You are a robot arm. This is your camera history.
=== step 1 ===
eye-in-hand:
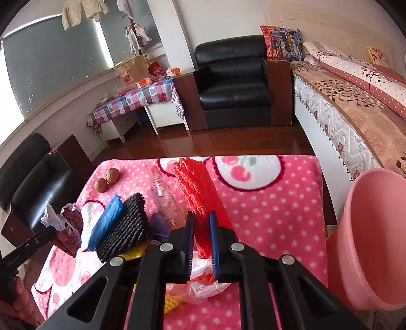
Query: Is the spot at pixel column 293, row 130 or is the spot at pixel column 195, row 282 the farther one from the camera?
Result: spot at pixel column 293, row 130
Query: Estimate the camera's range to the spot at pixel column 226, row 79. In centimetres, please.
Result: 139.3
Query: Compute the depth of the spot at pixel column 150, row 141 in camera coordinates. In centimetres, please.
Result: 161.6
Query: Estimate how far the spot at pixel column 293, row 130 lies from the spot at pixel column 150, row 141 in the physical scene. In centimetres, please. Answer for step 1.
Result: 134.2
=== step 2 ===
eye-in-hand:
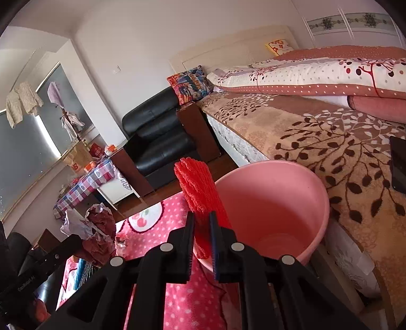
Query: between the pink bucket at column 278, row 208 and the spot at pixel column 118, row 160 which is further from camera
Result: spot at pixel column 118, row 160
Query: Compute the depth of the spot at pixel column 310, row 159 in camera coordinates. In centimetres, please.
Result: 27.4
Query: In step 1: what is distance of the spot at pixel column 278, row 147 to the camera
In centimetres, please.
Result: 105.1
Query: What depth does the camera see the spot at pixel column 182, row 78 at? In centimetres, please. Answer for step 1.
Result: 115.1
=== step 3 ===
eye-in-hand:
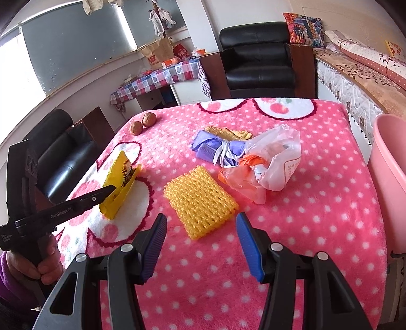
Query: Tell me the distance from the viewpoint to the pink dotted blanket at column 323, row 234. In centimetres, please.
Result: 10.3
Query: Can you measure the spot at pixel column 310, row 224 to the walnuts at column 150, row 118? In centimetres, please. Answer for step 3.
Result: 36.6
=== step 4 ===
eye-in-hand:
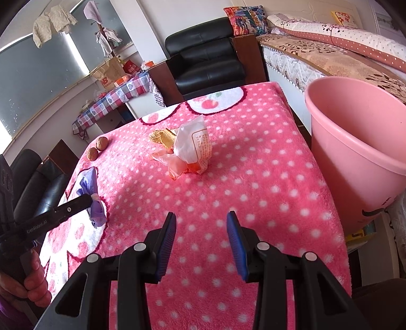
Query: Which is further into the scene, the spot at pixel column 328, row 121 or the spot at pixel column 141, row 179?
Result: spot at pixel column 141, row 179
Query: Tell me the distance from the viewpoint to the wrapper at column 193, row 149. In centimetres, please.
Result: 16.8
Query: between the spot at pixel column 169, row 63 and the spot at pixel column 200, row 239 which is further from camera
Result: spot at pixel column 169, row 63
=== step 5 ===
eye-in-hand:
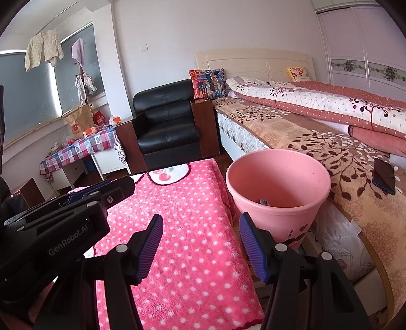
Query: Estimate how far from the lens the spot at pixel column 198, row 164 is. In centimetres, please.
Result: 43.9
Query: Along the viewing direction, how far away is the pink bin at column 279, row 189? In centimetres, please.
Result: 42.2
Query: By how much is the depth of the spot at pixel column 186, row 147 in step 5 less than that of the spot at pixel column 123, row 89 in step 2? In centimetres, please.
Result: 22.3
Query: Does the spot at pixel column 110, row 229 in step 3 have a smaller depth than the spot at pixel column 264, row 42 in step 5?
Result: Yes.
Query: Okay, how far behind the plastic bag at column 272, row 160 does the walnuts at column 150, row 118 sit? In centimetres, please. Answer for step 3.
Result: 24.0
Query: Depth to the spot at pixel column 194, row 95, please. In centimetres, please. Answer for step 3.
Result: 149.4
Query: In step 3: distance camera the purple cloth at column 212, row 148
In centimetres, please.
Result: 18.9
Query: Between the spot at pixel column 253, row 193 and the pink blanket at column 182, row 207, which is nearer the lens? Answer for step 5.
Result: pink blanket at column 182, row 207
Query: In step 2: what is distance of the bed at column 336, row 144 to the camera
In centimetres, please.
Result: 24.7
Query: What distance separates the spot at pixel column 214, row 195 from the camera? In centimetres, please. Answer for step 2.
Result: 13.1
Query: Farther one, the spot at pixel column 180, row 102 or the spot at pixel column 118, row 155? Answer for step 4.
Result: spot at pixel column 180, row 102
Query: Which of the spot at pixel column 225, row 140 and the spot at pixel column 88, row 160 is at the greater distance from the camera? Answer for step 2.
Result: spot at pixel column 88, row 160
